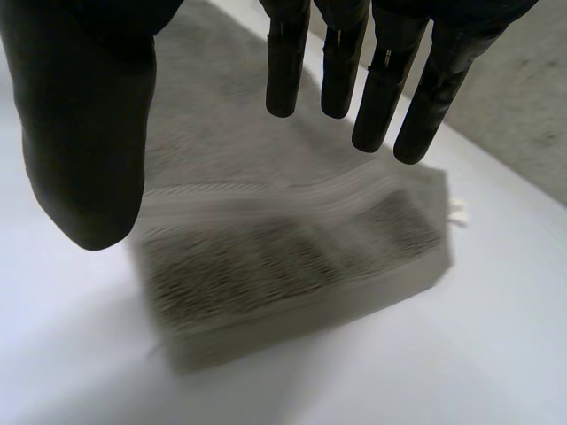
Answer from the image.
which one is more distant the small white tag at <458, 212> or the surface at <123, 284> the small white tag at <458, 212>
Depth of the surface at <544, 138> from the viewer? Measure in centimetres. 59.1 centimetres
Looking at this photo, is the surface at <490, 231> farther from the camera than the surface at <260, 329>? yes
